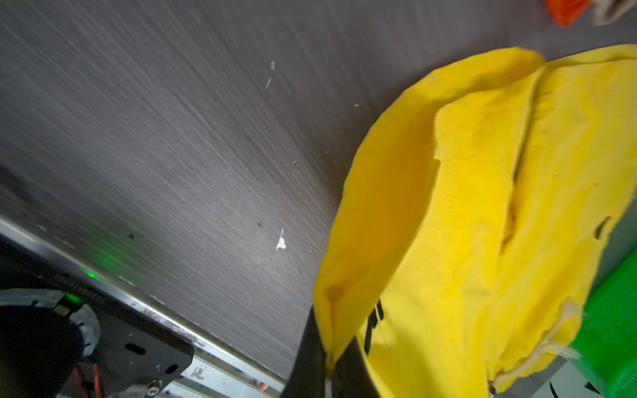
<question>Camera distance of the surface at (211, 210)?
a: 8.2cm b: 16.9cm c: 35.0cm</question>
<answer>b: 16.9cm</answer>
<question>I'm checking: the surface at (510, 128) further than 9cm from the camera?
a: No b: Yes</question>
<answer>b: Yes</answer>
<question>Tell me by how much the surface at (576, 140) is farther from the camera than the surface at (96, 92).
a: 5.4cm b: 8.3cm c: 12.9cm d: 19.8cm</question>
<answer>c: 12.9cm</answer>
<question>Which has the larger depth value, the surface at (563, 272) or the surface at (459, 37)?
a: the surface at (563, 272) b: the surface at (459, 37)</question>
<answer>a: the surface at (563, 272)</answer>
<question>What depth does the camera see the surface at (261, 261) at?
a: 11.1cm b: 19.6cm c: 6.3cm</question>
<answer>b: 19.6cm</answer>
